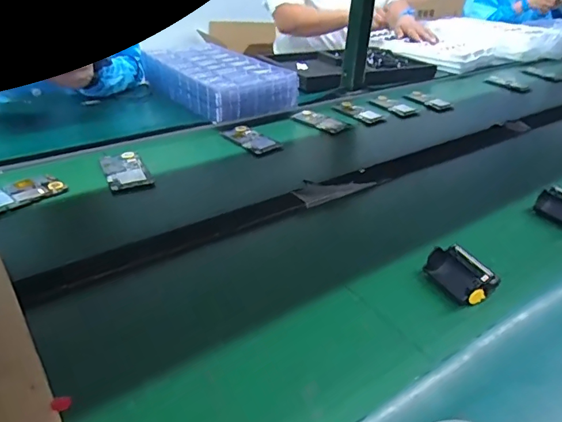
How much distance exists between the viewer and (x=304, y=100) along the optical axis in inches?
41.92

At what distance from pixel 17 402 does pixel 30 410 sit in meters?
0.015

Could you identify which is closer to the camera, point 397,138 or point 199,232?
point 199,232

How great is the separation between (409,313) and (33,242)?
49.2 cm

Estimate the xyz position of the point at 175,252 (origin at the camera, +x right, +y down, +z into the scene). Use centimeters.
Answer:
(-14.1, 5.6, 60.3)

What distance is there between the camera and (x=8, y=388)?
0.389 metres

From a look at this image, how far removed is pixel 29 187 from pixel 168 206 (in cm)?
20.1

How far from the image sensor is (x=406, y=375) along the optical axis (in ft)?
1.370

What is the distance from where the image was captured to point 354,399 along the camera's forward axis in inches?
15.78

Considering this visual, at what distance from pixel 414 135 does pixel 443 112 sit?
112 mm

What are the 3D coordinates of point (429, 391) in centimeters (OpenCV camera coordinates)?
(13.1, 15.9, 39.8)

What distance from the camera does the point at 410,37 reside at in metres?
1.482

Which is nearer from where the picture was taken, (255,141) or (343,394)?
(343,394)

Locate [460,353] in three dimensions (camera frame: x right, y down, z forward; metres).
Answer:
(0.174, 0.138, 0.438)

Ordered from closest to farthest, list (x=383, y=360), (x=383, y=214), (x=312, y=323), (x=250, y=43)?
(x=383, y=360), (x=312, y=323), (x=383, y=214), (x=250, y=43)

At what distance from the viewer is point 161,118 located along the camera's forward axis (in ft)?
3.676

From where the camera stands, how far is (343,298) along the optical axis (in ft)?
1.698

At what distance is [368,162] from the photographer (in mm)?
1064

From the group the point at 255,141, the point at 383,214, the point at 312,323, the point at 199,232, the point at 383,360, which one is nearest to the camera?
the point at 383,360

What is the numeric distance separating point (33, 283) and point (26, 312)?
5.1cm

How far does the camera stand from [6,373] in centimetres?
40.1

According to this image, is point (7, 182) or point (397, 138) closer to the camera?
point (7, 182)

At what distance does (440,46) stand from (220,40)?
1220 mm
